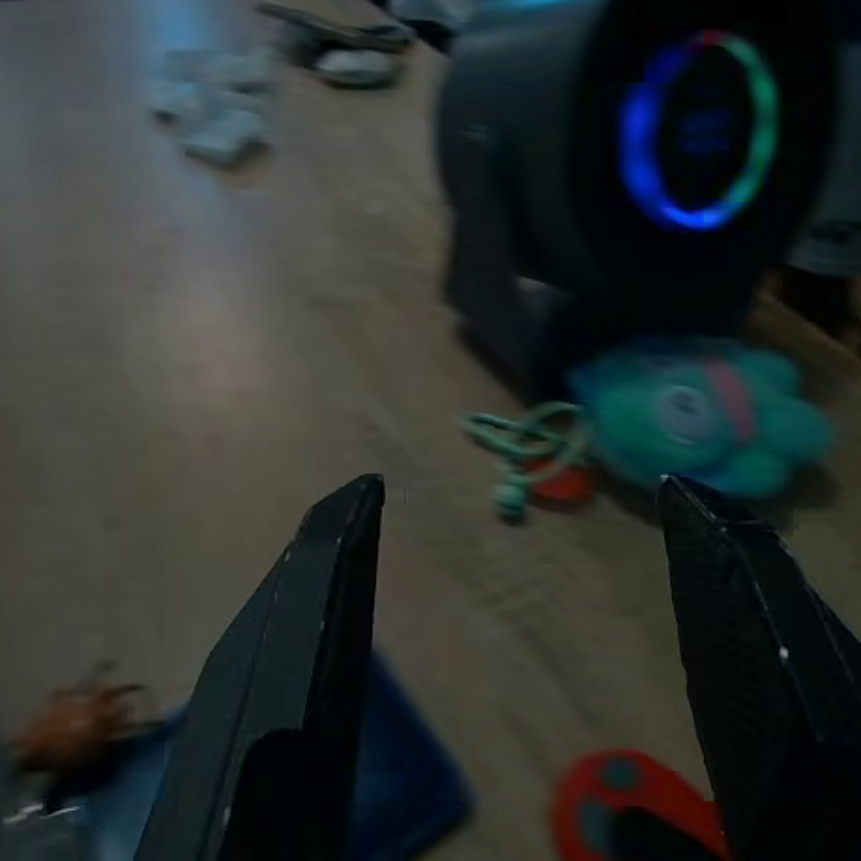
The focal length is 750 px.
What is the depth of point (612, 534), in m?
0.28
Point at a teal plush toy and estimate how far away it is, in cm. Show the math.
Position in the image: (712, 412)
Edges: (590, 419), (826, 419)
Span in the image = 826 − 590 = 236 px
Actual span ≈ 9.2 cm
Distance = focal length × actual span / span in the image = 750 × 9.2 / 236 = 29.2 cm
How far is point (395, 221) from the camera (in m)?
0.45
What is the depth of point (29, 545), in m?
0.26
